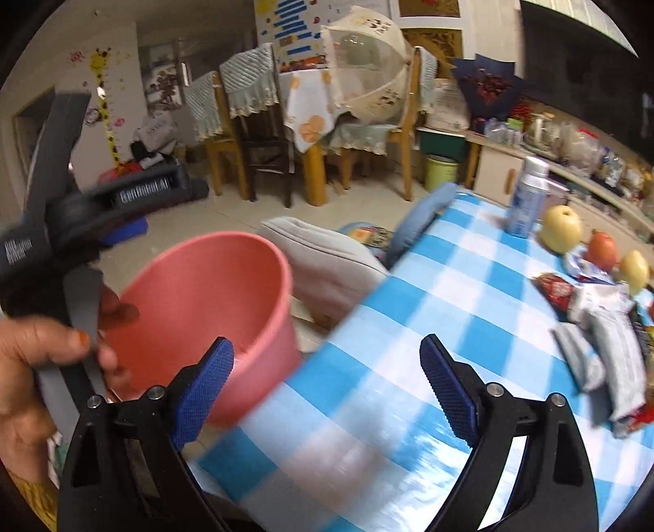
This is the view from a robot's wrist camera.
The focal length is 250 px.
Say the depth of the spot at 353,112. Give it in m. Somewhere near 1.048 meters.
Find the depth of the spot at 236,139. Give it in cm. It's about 130.7 centimeters away.
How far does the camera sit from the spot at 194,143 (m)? Approximately 2.693 meters.
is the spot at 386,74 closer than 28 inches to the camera No.
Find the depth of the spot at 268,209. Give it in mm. Depth: 1463 millimeters.
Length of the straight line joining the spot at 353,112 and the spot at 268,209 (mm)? 754 millimeters or so.
